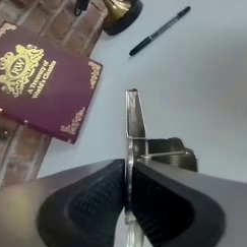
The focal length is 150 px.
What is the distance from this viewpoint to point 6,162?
291 mm

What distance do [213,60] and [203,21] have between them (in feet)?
0.277

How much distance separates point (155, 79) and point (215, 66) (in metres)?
0.083

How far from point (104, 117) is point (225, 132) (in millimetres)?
177

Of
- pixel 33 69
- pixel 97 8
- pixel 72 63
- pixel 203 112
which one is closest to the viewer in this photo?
pixel 203 112

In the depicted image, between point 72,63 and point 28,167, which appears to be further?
point 28,167

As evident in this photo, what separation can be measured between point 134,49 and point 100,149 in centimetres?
18.3

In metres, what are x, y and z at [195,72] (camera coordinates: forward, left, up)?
(0.173, -0.091, 0.060)

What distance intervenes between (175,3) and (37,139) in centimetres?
42.5

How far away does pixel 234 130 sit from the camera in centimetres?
12.9

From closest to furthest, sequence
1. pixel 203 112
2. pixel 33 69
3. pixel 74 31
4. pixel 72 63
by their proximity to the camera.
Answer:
1. pixel 203 112
2. pixel 33 69
3. pixel 72 63
4. pixel 74 31

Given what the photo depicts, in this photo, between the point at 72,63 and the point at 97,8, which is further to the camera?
the point at 97,8

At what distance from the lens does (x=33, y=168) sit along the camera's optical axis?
33.7 cm

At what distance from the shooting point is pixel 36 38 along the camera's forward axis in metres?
0.231

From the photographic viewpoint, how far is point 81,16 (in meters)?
0.357

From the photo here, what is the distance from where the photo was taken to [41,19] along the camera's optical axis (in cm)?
28.2

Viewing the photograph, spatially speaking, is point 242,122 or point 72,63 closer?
point 242,122

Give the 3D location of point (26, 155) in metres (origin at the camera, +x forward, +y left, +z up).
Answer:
(0.322, 0.215, -0.080)

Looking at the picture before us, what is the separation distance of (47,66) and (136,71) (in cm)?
15.9

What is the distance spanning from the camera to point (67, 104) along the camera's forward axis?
25.4cm

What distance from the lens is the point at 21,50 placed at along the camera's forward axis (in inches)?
8.62

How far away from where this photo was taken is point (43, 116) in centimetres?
23.7

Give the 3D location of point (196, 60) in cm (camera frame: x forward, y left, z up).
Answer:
(17.6, -9.7, 7.8)
